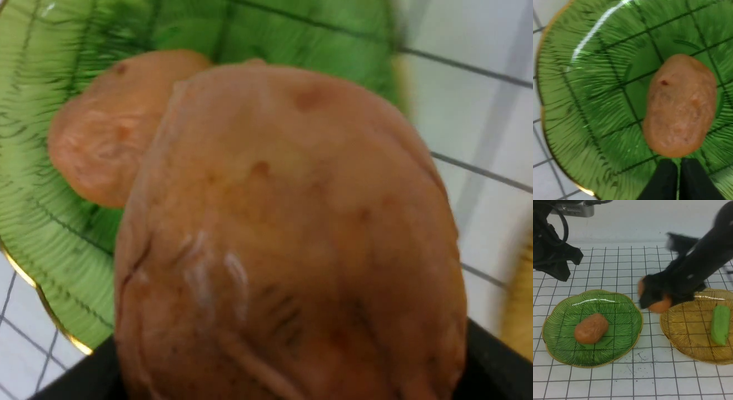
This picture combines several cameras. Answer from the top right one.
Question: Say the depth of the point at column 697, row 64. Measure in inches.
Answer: 11.4

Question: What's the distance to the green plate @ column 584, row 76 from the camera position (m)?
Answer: 0.326

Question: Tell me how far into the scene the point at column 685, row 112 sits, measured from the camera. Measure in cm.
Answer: 27.1

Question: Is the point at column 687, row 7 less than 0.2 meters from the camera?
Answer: no

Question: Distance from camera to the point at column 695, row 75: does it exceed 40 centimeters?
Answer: no

